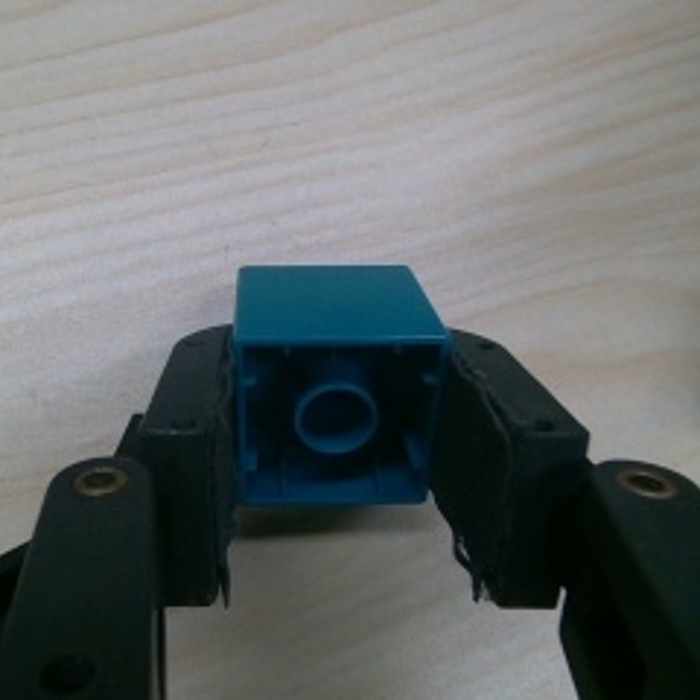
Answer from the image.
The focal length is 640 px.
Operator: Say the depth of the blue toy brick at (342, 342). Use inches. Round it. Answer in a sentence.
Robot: The depth of the blue toy brick at (342, 342) is 3 inches.
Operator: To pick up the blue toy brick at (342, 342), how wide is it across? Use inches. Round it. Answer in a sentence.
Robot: The real width of the blue toy brick at (342, 342) is roughly 1 inch.
